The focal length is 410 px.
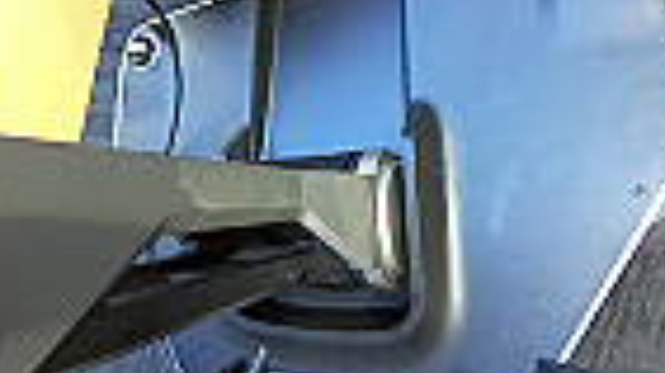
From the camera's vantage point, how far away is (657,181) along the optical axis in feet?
1.078

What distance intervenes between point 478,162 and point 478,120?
41 mm

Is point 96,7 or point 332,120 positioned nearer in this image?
point 332,120

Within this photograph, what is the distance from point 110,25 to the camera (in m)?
0.988

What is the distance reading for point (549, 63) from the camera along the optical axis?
1.219 ft

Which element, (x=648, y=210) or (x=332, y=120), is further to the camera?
(x=332, y=120)

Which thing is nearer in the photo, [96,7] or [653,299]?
[653,299]

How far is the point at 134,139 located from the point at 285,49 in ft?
0.774

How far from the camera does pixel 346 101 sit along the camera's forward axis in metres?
0.472

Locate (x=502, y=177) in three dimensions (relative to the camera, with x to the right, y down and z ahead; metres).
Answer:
(0.153, -0.009, 0.372)

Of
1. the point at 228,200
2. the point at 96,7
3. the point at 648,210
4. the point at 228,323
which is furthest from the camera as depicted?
the point at 96,7

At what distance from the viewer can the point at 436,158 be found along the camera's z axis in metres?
0.394

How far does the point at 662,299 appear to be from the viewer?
1.792 feet

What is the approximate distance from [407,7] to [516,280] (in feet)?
0.959

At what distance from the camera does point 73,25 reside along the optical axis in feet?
3.210

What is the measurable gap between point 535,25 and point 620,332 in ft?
1.450

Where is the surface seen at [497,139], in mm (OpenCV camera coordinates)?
(151, -43, 378)

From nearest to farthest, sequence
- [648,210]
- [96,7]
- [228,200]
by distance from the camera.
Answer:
[228,200] → [648,210] → [96,7]

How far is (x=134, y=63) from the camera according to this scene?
0.563 metres

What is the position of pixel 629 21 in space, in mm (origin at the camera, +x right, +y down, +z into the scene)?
(255, -142, 351)

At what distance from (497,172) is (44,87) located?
42.62 inches

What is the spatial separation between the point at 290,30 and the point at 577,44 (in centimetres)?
32.1

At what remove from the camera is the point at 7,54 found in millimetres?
1047
